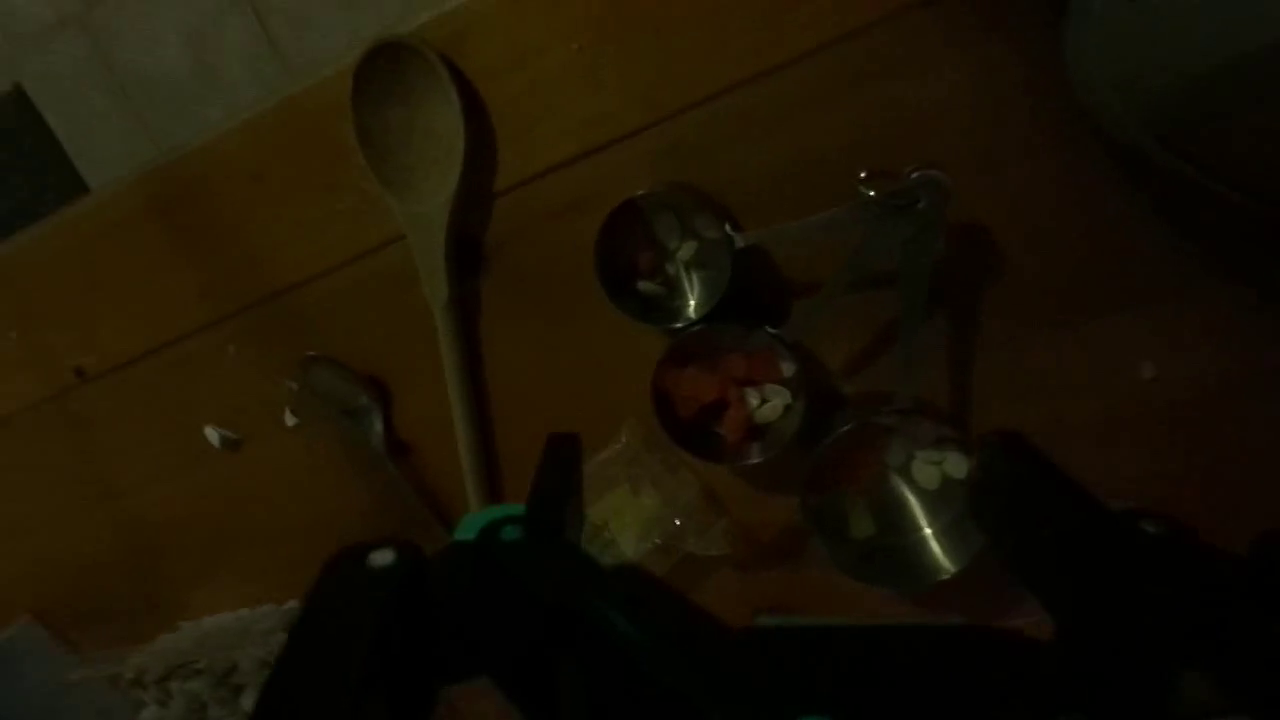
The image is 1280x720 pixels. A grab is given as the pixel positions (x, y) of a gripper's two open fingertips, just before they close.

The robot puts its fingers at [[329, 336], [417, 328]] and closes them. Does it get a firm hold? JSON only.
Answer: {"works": false, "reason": "finger_hits_object"}

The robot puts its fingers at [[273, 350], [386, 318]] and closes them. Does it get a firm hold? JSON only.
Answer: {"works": false, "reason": "slips"}

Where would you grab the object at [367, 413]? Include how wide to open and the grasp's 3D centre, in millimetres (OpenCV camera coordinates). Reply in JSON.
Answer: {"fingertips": [[297, 392], [408, 385]], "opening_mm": 68, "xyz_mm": [-160, 13, 403]}

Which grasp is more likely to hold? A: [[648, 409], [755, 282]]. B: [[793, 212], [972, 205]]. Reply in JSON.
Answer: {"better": "A", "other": "off_balance"}

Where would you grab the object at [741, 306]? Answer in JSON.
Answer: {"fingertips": [[642, 403], [782, 301]]}

